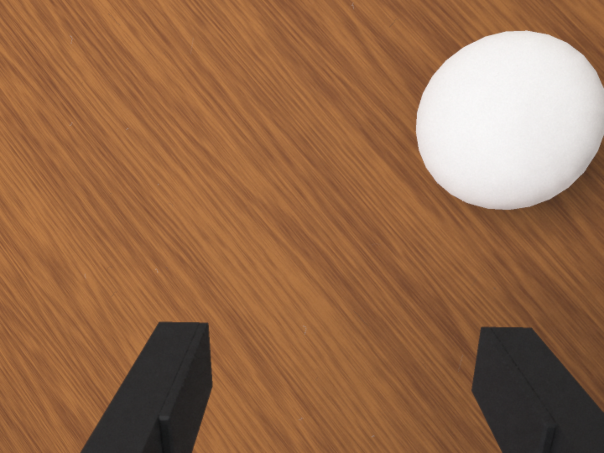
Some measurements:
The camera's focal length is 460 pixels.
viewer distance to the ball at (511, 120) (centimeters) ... 15
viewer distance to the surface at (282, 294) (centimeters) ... 24
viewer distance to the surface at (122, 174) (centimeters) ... 27
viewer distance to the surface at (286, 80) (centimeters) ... 24
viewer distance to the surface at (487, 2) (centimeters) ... 21
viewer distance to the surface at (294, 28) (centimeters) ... 23
